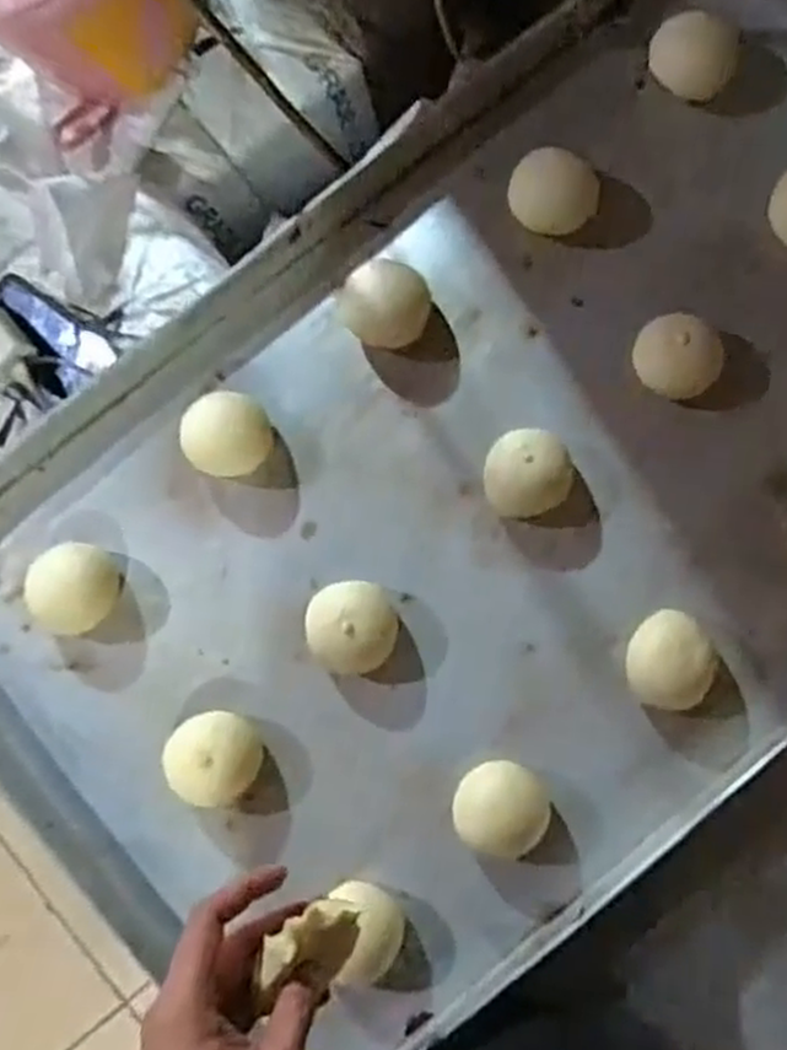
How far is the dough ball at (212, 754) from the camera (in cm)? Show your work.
Endpoints: (160, 758), (265, 758)
Actual span ≈ 6.4 cm
Span in pixels = 265 - 160 = 105 px
Focal length ≈ 910 px
Distance from the camera = focal length · actual span / span in pixels = 910 · 6.4 / 105 = 55.5 cm
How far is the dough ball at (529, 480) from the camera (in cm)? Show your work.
Endpoints: (482, 476), (575, 475)
Actual span ≈ 5.9 cm
Span in pixels = √((575 - 482)² + (476 - 475)²) = 93 px
Distance from the camera = focal length · actual span / span in pixels = 910 · 5.9 / 93 = 57.7 cm
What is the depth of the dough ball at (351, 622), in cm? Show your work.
Endpoints: (303, 627), (400, 627)
Actual span ≈ 6.0 cm
Span in pixels = 400 - 303 = 97 px
Distance from the camera = focal length · actual span / span in pixels = 910 · 6.0 / 97 = 56.3 cm
